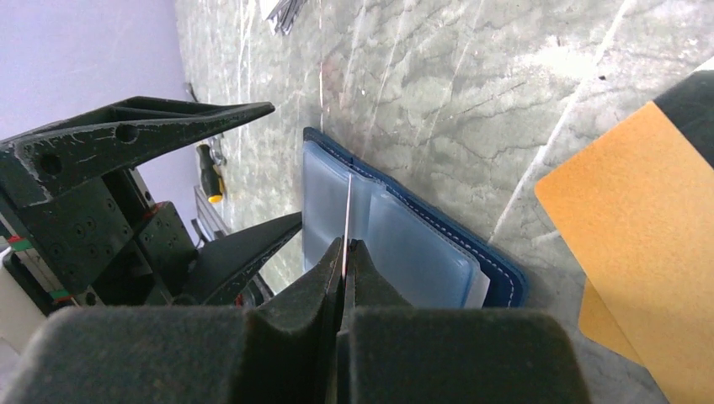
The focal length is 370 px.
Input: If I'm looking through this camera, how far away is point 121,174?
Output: 204 mm
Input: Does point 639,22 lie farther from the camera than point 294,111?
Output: No
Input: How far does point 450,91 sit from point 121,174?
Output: 185 mm
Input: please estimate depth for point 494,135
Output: 113 mm
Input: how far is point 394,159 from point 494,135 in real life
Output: 53 mm
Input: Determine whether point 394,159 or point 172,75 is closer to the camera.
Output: Point 394,159
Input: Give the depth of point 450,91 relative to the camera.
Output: 125 mm
